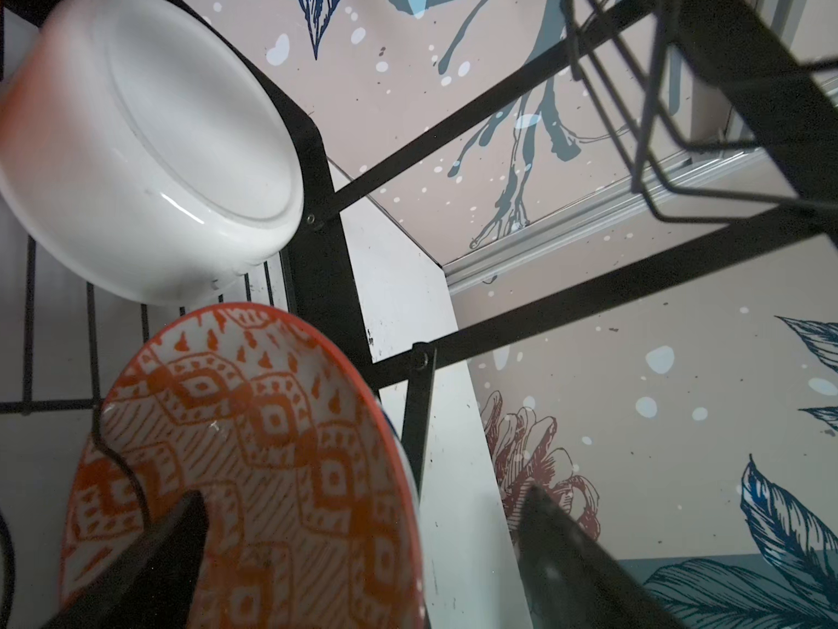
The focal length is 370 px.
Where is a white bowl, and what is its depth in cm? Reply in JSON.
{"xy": [142, 155], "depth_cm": 11.0}
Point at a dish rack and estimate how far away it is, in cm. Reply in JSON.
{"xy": [773, 91], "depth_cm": 11.7}
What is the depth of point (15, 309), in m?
0.123
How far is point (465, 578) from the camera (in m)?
0.332
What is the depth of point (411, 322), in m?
0.434
